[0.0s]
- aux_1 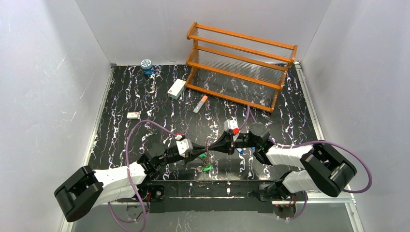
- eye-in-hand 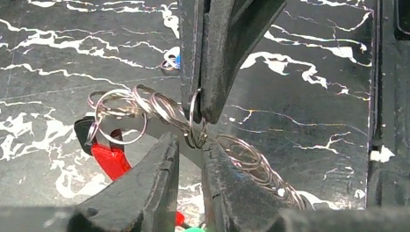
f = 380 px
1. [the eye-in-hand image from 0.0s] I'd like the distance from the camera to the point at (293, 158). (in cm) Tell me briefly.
The point at (293, 158) sits about 28.2 centimeters away.
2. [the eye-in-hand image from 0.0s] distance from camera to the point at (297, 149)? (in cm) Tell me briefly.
Estimated at 28.7 centimeters.
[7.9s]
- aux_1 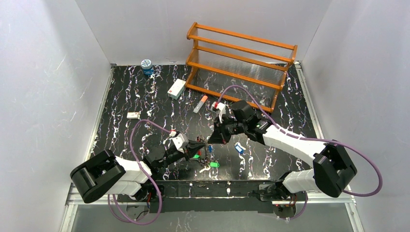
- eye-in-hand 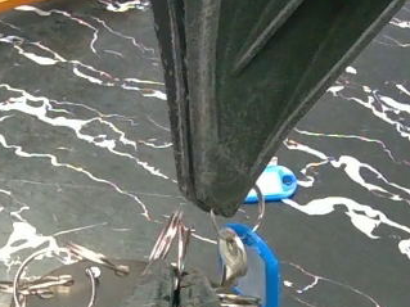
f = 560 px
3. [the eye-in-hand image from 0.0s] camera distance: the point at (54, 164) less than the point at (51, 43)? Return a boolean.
true
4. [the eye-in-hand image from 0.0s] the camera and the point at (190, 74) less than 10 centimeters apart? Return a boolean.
false
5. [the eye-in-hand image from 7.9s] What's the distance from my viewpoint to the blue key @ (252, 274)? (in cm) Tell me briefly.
It's roughly 16.2 centimeters from the lens.
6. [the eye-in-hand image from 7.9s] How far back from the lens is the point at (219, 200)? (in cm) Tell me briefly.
Somewhere near 14.0 centimeters.
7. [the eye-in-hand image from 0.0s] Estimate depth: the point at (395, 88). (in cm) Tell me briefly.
31.9 centimeters.
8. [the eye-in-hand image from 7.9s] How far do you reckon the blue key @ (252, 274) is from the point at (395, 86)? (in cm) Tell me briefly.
Estimated: 32.4 centimeters.
